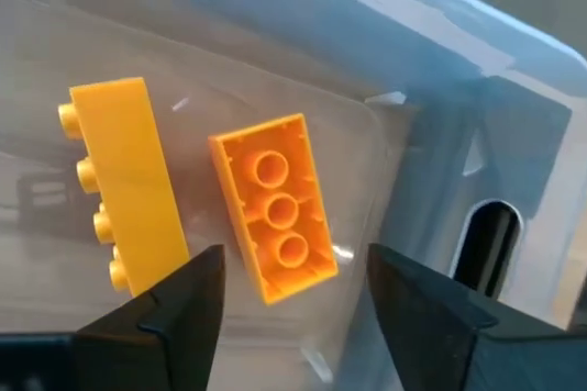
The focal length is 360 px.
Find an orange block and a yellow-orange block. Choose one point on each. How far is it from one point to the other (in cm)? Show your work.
Orange block: at (262, 154), depth: about 12.1 cm
Yellow-orange block: at (108, 119), depth: about 9.6 cm
Difference across the image: about 4.2 cm
Depth difference = 12.1 - 9.6 = 2.5 cm
Distance = sqrt(difference across the image^2 + depth difference^2) = sqrt(4.2^2 + 2.5^2) = 4.9 cm
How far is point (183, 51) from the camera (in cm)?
13.1
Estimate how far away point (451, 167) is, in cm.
16.6
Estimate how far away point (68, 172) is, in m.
0.129
